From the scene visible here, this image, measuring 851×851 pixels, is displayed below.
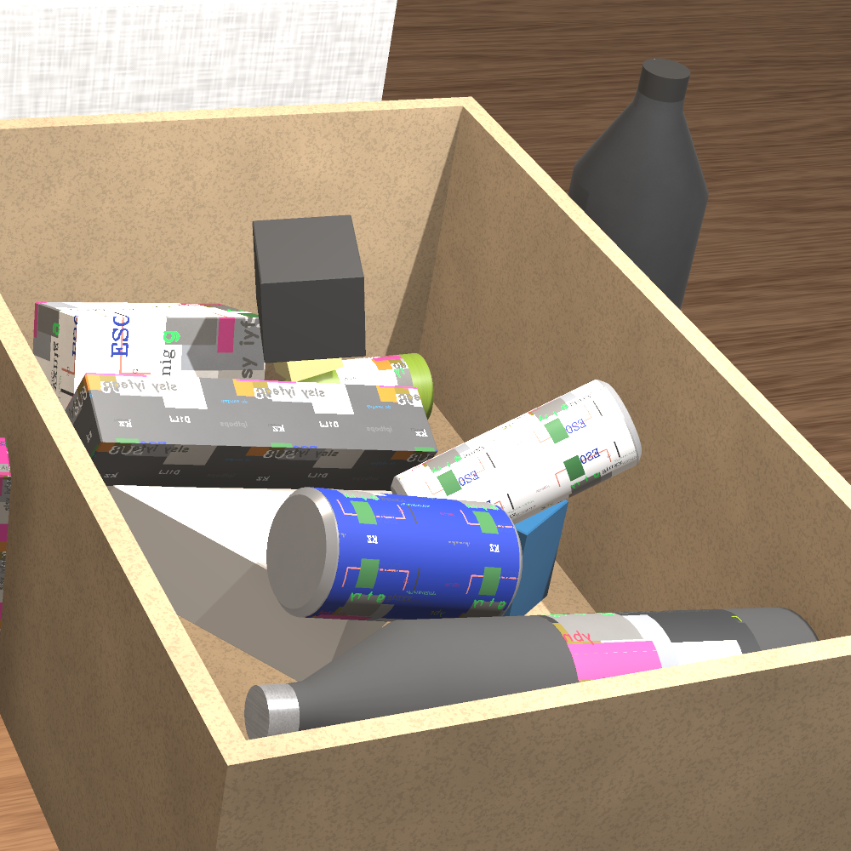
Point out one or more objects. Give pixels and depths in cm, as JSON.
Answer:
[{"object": "box", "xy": [248, 432], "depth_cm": 125.2}]

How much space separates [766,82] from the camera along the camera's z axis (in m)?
4.446

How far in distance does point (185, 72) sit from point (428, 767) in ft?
3.181

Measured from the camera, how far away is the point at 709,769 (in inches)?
43.17

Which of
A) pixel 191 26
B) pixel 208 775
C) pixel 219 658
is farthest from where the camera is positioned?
pixel 191 26

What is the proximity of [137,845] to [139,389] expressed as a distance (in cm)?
26.5

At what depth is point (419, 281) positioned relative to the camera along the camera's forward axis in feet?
5.322

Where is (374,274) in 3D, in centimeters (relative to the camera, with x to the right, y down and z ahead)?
(-3.5, -10.5, 160.2)

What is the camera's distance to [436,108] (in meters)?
1.547

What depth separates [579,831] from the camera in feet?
3.547

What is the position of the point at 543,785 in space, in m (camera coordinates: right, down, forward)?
(0.054, 0.165, 1.052)

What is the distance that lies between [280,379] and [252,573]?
408 mm

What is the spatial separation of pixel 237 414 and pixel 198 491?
0.048 metres

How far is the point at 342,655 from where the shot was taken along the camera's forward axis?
44.66 inches

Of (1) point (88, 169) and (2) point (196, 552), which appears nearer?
(2) point (196, 552)

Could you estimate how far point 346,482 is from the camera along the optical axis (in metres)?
1.307

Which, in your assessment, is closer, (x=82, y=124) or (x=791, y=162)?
(x=82, y=124)

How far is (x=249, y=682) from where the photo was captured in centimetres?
134.9
